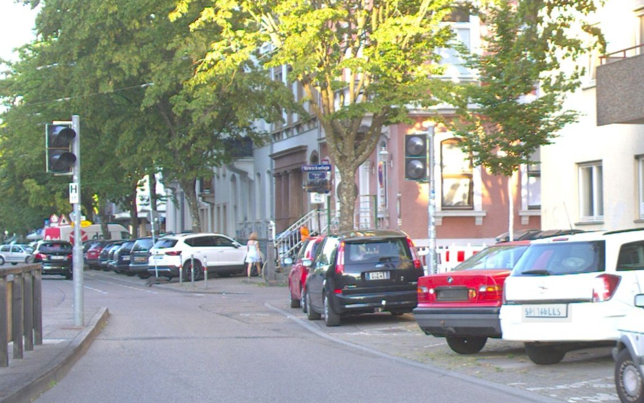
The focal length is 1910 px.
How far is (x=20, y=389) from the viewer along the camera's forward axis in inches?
703

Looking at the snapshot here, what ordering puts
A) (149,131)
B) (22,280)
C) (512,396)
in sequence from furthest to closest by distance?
1. (149,131)
2. (22,280)
3. (512,396)

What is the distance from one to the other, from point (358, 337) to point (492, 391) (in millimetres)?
9936

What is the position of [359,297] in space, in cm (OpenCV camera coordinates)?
(61, 159, 3165)

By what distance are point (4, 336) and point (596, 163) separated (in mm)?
22706

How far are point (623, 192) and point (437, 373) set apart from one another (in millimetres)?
17250

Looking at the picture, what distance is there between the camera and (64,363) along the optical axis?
71.1ft

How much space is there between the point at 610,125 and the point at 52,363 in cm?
1971

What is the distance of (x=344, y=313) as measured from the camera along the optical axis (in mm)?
32094

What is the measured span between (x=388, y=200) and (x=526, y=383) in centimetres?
3403

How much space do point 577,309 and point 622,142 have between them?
18.3 metres

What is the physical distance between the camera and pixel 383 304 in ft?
104

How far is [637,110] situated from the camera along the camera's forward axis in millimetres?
32940

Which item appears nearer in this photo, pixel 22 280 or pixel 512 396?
pixel 512 396

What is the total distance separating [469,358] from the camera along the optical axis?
2353 centimetres

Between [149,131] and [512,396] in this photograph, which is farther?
[149,131]

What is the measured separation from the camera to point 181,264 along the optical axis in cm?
6508

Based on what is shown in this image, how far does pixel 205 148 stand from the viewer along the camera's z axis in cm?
6858

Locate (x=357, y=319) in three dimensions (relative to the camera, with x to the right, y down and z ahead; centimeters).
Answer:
(59, 195, 3170)

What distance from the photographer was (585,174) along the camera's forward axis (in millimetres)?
40513

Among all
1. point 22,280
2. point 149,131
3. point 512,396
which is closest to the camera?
point 512,396

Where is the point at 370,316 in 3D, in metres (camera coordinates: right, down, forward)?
(0.83, 1.93, 32.29)
